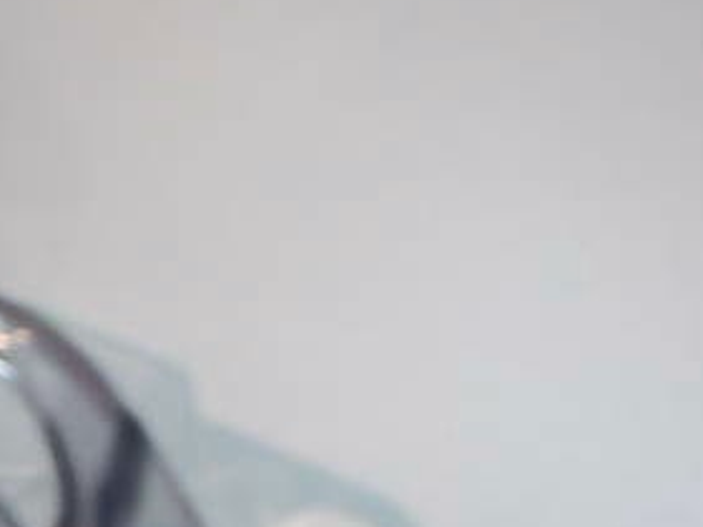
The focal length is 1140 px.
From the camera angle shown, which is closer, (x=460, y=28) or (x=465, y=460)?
(x=465, y=460)

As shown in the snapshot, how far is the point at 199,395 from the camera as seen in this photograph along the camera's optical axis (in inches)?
6.83

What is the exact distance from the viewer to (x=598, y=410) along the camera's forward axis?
159mm

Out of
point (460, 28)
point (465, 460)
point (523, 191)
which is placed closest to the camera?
point (465, 460)

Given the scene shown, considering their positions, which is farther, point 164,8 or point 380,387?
point 164,8

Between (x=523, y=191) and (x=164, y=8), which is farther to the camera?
(x=164, y=8)

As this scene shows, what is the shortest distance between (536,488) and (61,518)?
0.228ft

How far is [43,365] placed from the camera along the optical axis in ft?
0.598

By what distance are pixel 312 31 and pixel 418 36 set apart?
0.065 ft

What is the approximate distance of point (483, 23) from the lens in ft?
0.667

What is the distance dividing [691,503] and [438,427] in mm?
36

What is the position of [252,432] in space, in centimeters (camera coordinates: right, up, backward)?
(-1.5, -2.5, -16.8)

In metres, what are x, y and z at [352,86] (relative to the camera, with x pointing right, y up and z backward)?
(0.000, 0.030, -0.202)

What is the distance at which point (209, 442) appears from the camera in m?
0.169

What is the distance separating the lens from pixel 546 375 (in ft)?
0.538

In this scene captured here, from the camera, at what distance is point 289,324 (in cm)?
17.8

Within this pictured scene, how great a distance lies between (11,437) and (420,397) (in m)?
0.064

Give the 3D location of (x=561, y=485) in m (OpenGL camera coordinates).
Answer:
(0.029, -0.030, -0.154)

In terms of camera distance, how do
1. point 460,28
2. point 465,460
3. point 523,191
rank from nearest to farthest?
point 465,460 < point 523,191 < point 460,28

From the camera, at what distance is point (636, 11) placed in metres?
0.198

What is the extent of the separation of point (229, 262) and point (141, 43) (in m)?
0.055

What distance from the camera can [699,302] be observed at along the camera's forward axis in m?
0.166
